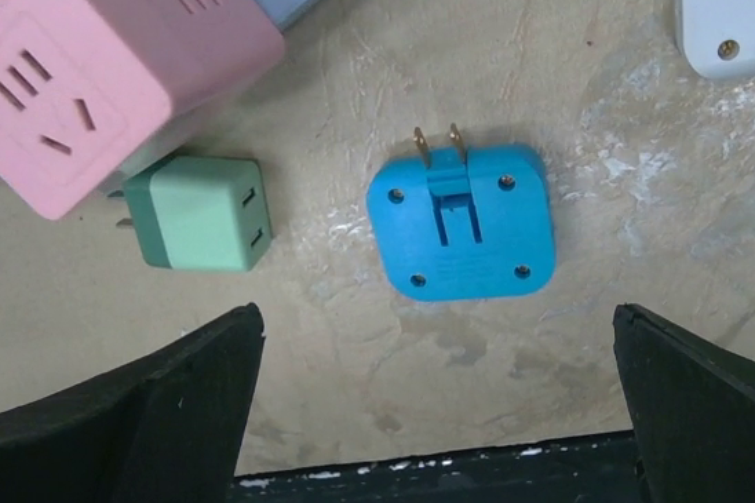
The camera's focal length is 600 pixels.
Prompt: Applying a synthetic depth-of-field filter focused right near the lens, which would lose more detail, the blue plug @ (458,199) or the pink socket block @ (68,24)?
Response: The blue plug.

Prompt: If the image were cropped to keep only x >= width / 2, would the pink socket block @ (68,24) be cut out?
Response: Yes.

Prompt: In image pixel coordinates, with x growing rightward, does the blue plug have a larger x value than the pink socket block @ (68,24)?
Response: Yes.

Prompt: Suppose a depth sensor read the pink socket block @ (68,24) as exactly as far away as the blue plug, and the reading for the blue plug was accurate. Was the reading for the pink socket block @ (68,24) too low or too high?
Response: Too high.

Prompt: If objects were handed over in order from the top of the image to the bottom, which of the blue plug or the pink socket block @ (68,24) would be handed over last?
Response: The blue plug.

